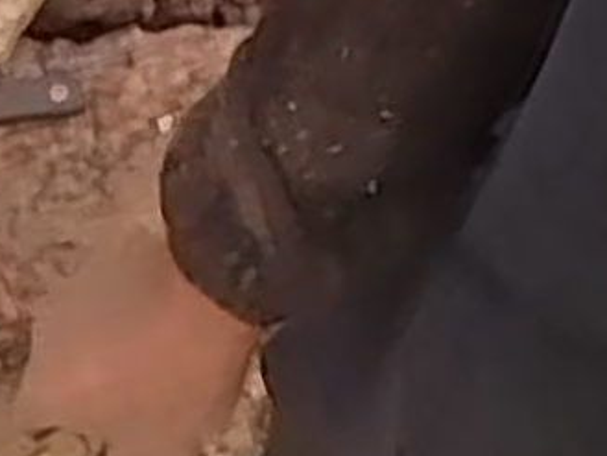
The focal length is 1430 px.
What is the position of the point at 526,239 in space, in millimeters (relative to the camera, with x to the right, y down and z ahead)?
(60, 3, 398)

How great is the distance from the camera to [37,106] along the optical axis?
3.657 feet

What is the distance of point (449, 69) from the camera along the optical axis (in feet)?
1.469

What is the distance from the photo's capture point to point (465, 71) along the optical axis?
44.7 centimetres

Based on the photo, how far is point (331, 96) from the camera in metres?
0.463

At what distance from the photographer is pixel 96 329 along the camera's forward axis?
54.1 centimetres

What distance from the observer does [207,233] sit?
48.3cm

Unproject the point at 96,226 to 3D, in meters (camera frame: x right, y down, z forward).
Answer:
(-0.164, -0.001, 1.127)

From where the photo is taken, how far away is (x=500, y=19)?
0.432 m

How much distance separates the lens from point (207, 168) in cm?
49.4

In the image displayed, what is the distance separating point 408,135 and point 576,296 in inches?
4.61

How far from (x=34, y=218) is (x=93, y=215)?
0.154ft

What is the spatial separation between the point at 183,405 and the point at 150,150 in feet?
2.064

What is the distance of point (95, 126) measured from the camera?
114.3 centimetres

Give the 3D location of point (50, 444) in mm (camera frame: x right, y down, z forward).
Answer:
(-97, 83, 544)

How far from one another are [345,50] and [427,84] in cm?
2.7

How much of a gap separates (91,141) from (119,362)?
632 mm

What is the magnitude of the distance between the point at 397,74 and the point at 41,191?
0.713 metres
